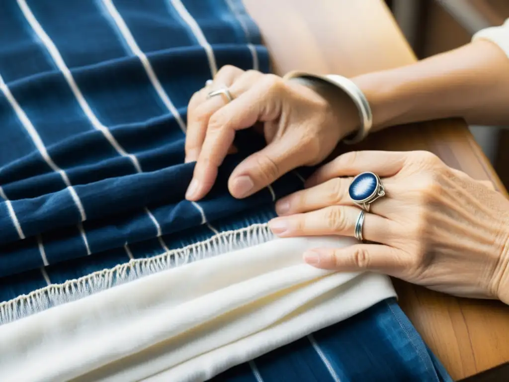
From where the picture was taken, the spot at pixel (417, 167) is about 43.2 cm away.
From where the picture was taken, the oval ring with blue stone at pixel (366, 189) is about 41.9 cm away.
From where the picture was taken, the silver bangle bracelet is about 46.6 cm away.
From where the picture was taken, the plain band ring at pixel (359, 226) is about 41.5 cm away.
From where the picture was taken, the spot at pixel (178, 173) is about 42.1 cm away.
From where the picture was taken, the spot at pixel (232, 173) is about 42.6 cm away.
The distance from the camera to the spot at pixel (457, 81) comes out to 48.9 cm.
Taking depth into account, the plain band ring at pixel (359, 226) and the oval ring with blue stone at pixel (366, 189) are 2.2 cm apart.
